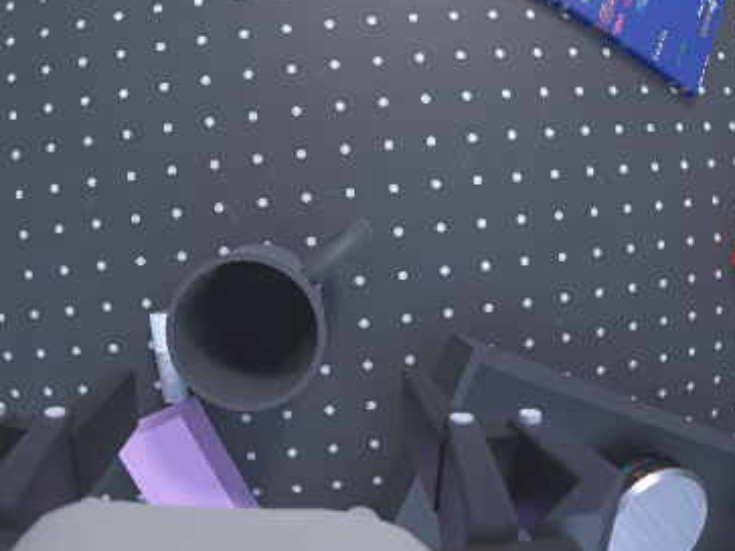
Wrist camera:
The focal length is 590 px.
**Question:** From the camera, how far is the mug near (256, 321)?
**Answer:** 0.312 m

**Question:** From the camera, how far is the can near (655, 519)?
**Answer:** 0.314 m

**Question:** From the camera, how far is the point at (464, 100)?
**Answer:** 0.315 m

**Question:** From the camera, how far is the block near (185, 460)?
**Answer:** 0.282 m

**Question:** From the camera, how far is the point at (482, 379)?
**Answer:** 0.329 m

